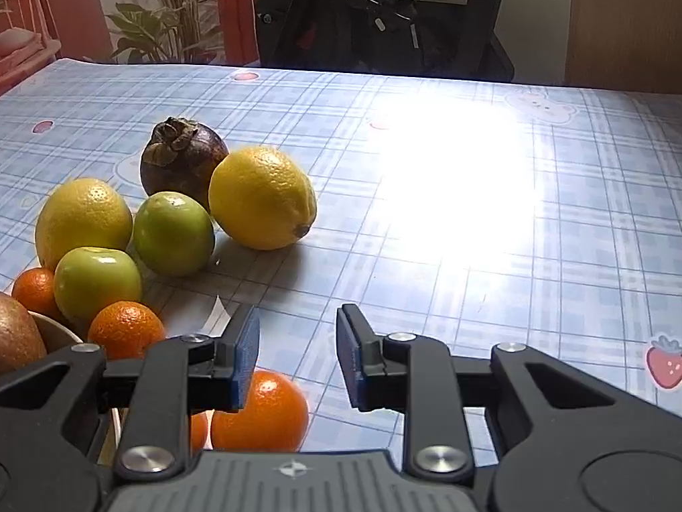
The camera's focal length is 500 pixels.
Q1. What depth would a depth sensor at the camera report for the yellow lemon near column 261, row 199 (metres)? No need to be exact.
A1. That's 0.26 m.

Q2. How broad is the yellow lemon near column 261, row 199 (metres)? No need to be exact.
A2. It's about 0.06 m across.

